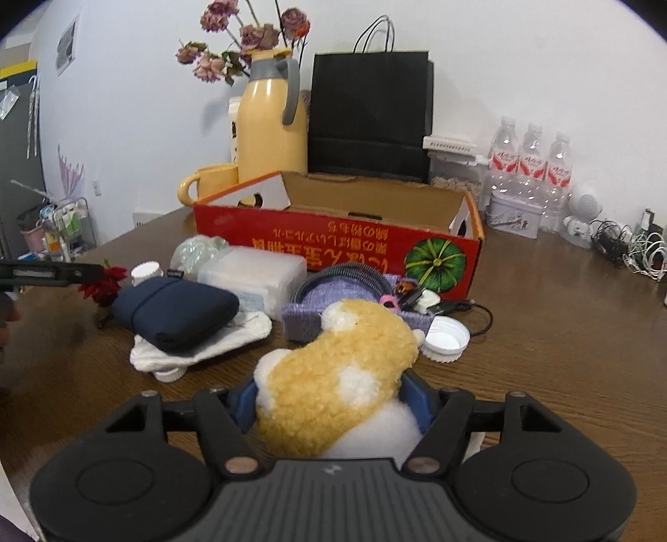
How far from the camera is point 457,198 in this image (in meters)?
0.44

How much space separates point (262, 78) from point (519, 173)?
53.9 centimetres

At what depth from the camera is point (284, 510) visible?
0.04 metres

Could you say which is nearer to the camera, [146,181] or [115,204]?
[146,181]

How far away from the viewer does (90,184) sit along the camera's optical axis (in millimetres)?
1238

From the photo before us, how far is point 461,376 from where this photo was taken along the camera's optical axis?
8.46 inches

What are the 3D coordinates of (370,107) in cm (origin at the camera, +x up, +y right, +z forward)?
(38.5, 7.2, 53.0)

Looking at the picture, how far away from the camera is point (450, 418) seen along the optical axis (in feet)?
0.25

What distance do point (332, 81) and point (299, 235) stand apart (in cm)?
44.5

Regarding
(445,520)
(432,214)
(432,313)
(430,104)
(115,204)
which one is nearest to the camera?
(445,520)

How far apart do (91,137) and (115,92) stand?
14.19 inches

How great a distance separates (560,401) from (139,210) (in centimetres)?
149.3

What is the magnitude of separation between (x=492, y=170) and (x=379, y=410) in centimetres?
60.8

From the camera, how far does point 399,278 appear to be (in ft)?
0.97

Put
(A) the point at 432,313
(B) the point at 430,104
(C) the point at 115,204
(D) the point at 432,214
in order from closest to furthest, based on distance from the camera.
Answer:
(A) the point at 432,313 → (D) the point at 432,214 → (B) the point at 430,104 → (C) the point at 115,204

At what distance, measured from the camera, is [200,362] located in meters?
0.22

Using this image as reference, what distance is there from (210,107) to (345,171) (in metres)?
0.55

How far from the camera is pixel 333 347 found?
0.13 meters

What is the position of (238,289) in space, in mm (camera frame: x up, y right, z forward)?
(9, -81, 253)

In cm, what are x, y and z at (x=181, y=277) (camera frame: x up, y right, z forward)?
(2.2, -14.3, 26.5)

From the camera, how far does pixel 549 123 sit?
46.7 cm

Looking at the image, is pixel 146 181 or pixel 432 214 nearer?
pixel 432 214

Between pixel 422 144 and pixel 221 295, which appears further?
pixel 422 144
